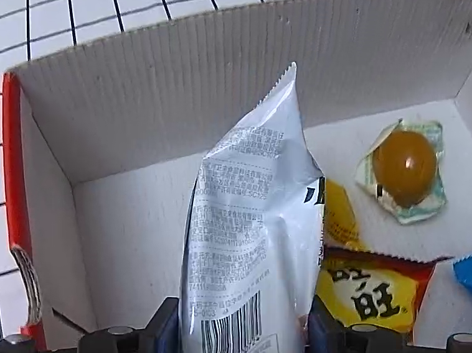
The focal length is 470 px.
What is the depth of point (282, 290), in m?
0.131
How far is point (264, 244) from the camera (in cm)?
13.8
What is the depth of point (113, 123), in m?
0.235
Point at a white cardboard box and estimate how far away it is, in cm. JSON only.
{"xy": [109, 123], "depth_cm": 23.4}
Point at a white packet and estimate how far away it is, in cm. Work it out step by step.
Pixel: (254, 215)
Edges: (186, 231), (321, 250)
Span in the image = √((321 − 186)² + (250 − 231)²) = 136 px
Physical span ≈ 4.2 cm
Depth = focal length × physical span ÷ span in the image = 470 × 4.2 ÷ 136 = 14.5 cm
